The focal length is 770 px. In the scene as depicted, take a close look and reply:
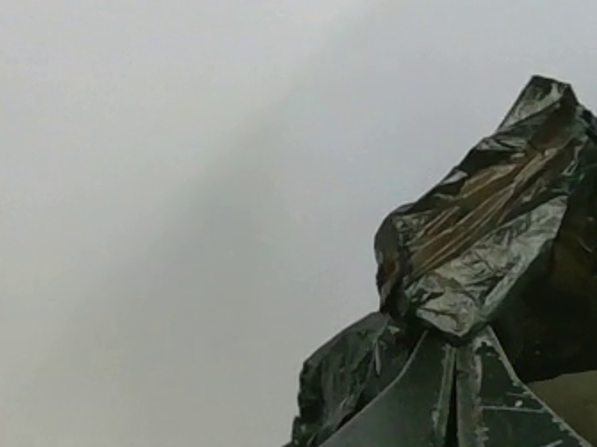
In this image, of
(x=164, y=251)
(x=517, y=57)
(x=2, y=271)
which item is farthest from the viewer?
(x=517, y=57)

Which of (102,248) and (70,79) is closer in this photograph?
(70,79)

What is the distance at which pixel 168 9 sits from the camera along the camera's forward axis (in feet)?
1.803

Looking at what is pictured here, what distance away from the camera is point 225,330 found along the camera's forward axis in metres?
0.709

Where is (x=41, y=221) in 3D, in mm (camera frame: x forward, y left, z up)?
(581, 172, 1)

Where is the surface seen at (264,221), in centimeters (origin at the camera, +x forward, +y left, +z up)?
(67.1, 2.5, 0.1)

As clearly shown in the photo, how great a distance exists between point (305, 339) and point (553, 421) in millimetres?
680

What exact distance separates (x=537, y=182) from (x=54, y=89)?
44.1 centimetres

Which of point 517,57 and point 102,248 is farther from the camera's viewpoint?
point 517,57

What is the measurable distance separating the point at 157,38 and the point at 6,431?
0.329m

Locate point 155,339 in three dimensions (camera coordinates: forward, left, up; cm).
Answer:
(67.5, 11.3, -9.7)

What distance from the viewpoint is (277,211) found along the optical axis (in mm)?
672

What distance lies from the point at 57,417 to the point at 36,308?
0.109 meters

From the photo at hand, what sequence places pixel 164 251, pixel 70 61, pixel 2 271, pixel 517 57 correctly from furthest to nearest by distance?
pixel 517 57, pixel 164 251, pixel 2 271, pixel 70 61

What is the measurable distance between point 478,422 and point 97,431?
0.651m

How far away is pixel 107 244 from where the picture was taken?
612mm

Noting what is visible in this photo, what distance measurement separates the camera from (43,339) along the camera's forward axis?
24.59 inches

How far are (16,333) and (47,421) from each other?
9.3cm

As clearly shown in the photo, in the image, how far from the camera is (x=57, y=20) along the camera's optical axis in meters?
0.521

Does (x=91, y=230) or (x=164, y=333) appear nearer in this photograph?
(x=91, y=230)

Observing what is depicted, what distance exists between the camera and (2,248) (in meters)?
0.575

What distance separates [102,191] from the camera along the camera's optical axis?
590 millimetres

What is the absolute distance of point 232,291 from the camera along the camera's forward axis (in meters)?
0.690
